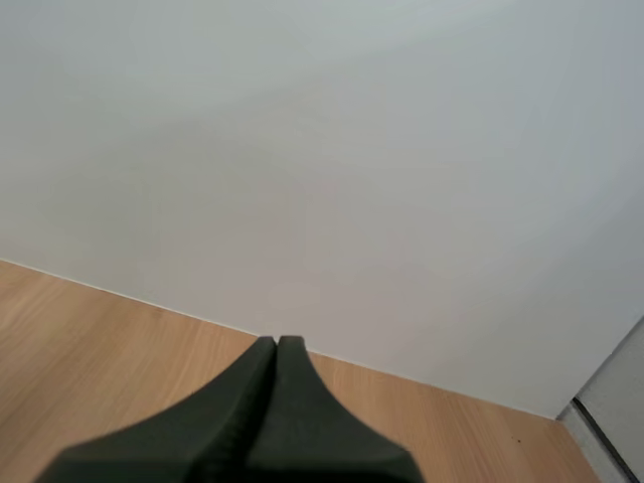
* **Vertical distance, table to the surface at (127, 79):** 234 mm.
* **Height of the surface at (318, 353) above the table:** 0 mm.
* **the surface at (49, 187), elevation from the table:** 105 mm.
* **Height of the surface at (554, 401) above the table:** 30 mm.
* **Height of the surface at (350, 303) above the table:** 81 mm.
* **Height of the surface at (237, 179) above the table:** 177 mm.
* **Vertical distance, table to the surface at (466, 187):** 246 mm.
